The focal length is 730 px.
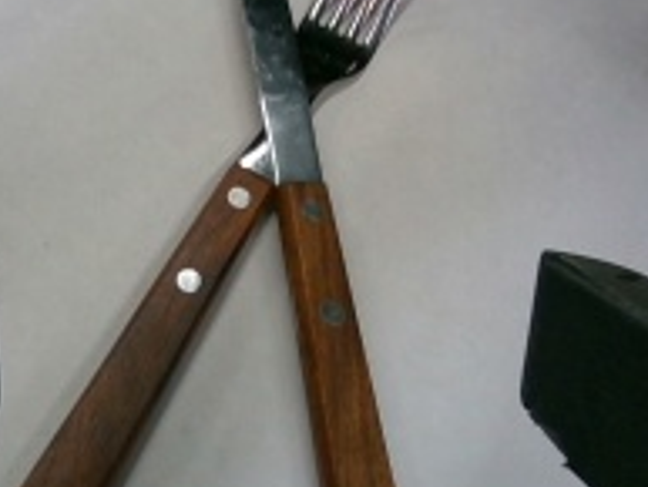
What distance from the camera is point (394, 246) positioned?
0.201m

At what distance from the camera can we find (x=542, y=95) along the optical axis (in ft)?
0.798

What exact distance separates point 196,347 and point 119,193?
4.6 cm

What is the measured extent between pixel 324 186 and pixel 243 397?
2.29 inches

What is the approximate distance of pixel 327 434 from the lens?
0.531 ft

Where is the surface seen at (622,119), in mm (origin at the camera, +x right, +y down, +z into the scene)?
(92, -39, 248)

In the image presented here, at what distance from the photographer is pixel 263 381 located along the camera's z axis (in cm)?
17.3

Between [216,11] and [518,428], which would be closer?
[518,428]

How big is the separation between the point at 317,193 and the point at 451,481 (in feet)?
0.250

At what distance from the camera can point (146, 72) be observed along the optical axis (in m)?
0.204

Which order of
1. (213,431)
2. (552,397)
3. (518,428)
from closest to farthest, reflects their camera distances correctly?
1. (552,397)
2. (213,431)
3. (518,428)

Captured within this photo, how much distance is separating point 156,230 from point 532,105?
127 mm

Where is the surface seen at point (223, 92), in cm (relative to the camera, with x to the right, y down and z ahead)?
(-2.9, -4.4, 20.8)

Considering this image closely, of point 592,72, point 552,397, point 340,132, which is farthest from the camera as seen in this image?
point 592,72

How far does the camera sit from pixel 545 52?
0.253 m

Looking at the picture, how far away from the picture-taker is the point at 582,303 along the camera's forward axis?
92 millimetres

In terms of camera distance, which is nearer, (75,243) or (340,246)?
(75,243)

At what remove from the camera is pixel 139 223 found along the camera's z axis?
7.16 inches

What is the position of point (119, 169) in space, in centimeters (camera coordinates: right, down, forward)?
(-5.4, -2.0, 18.7)

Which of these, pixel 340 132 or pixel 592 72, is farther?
pixel 592 72

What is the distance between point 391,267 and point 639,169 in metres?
0.093

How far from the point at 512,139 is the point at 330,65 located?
0.193ft

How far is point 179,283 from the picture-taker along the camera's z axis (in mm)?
167
